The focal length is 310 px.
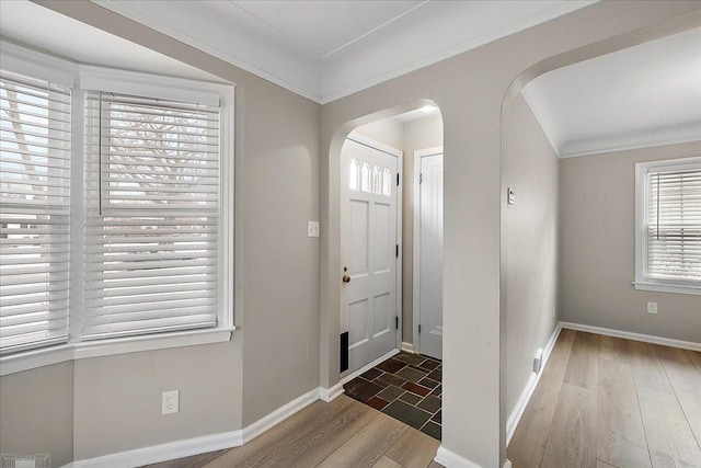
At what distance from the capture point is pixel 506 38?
4.94 feet

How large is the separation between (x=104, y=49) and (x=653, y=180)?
5.08 m

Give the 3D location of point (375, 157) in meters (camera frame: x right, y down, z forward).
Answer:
(0.23, -0.72, 2.92)

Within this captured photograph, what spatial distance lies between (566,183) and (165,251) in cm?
460

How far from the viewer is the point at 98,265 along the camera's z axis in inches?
62.7

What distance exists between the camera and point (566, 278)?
13.5ft

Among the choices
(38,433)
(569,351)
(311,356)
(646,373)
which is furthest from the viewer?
(569,351)

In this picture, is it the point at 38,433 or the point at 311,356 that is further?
the point at 311,356

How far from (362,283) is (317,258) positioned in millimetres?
636

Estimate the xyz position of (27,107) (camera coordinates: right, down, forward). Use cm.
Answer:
(-152, -59, 145)

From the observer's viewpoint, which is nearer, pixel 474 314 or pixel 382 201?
pixel 474 314

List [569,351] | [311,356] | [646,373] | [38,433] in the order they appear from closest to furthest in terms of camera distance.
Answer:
[38,433], [311,356], [646,373], [569,351]

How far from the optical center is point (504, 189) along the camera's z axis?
1.59m

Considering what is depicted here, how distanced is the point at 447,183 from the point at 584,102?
6.59 feet

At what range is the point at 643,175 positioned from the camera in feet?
11.8

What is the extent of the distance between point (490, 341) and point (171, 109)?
6.95 ft

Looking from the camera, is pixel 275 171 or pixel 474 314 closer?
pixel 474 314

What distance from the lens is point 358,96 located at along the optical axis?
2.11 meters

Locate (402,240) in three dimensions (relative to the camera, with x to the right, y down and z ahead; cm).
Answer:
(55, 7, 325)

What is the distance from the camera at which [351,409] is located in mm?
2205

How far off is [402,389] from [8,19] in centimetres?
305

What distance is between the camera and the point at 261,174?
194 centimetres

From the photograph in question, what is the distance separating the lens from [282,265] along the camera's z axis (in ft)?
6.82
